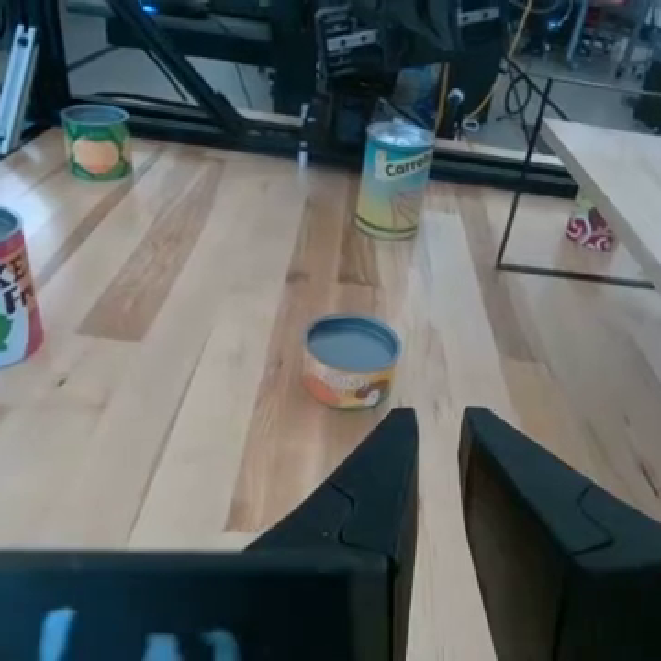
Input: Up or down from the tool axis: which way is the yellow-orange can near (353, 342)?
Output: To aim directly at the yellow-orange can near (353, 342), the end effector must shift, in its own frame, down.
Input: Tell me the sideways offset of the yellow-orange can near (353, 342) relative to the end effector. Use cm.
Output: Centering the tool tip on the yellow-orange can near (353, 342) calls for a sideways translation of 3.1 centimeters to the left.
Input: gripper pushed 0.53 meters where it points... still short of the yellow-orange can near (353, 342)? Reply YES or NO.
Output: NO
